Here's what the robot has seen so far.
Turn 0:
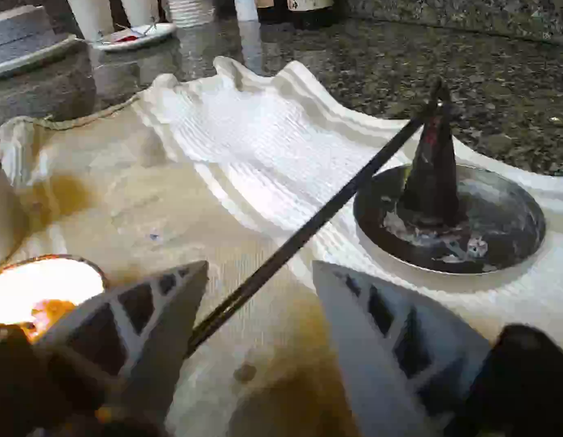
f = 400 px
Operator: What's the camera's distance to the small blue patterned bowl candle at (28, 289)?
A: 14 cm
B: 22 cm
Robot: A: 14 cm
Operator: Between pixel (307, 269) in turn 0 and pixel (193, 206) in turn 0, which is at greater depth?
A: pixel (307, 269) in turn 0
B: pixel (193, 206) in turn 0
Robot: B: pixel (193, 206) in turn 0
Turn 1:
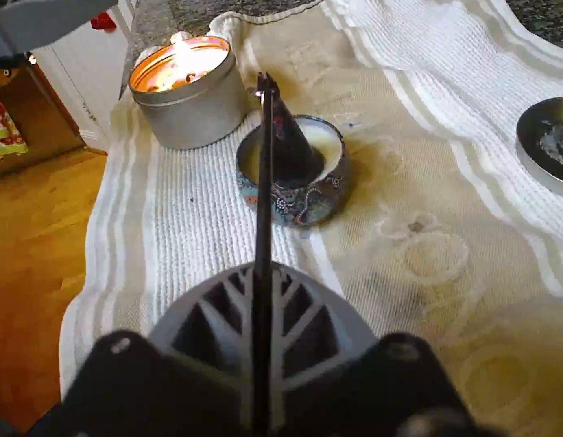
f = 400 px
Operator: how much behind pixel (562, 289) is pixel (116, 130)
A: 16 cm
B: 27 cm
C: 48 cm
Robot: A: 16 cm
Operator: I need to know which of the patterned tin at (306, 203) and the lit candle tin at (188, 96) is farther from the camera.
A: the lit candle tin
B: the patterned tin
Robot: A: the lit candle tin
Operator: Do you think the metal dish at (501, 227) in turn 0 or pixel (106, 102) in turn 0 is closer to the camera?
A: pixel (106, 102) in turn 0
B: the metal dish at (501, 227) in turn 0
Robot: B: the metal dish at (501, 227) in turn 0
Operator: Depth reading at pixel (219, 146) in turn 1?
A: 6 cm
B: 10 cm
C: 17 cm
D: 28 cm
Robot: D: 28 cm
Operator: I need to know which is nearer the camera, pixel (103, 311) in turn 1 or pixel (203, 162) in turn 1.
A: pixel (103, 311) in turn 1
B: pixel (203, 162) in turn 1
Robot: A: pixel (103, 311) in turn 1
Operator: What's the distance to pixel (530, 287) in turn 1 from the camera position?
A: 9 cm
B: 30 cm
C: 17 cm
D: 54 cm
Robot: C: 17 cm
